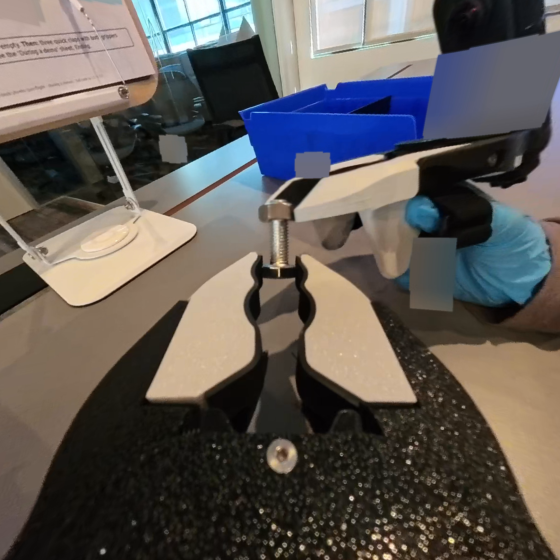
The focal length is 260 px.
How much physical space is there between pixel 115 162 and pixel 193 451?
41.7 centimetres

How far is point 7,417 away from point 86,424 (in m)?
0.212

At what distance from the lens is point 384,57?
3.142 meters

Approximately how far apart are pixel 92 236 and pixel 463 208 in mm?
426

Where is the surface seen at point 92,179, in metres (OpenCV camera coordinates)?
(-2.210, -1.189, 3.023)

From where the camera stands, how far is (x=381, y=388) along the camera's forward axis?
2.62 inches

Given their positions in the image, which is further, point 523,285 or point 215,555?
point 523,285

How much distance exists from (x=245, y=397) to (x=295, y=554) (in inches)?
1.44

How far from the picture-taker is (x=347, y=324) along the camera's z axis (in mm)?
85

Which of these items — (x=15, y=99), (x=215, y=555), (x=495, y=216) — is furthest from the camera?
(x=15, y=99)

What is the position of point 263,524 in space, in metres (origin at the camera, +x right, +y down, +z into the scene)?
(-0.003, 0.039, 0.042)

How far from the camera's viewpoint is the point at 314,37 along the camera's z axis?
3443 millimetres

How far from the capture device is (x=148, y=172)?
3.006 m

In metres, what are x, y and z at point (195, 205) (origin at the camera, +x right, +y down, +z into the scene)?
(-0.136, -0.122, 0.417)

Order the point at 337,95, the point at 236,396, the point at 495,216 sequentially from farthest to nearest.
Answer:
the point at 337,95
the point at 495,216
the point at 236,396

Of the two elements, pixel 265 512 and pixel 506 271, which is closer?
pixel 265 512

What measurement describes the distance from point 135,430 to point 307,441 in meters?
0.038

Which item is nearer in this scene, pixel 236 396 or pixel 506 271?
pixel 236 396

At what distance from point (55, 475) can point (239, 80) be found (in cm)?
178.4

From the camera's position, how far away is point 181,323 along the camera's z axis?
3.35 inches

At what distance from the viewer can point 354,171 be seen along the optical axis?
0.386ft

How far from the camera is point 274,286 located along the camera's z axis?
0.812ft

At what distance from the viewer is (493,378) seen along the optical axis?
0.158 metres
